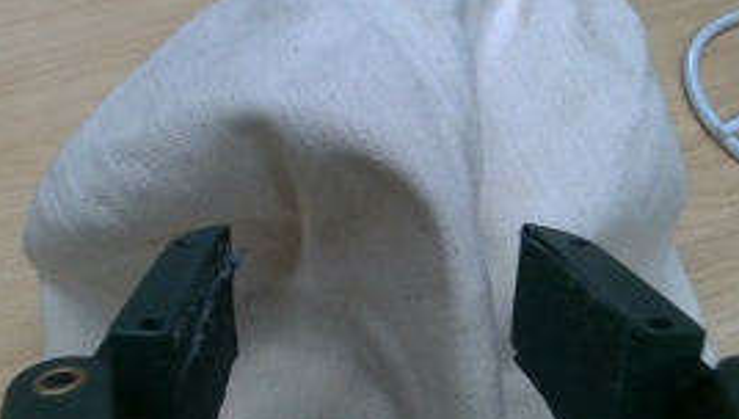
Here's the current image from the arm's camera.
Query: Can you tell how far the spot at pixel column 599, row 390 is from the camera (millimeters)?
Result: 80 mm
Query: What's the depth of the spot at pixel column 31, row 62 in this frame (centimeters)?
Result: 28.2 cm
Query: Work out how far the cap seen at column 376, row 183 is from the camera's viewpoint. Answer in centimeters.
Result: 10.1 cm
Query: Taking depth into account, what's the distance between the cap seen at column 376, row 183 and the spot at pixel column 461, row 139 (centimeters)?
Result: 1.8 cm
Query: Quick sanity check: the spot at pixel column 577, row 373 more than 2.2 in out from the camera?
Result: Yes
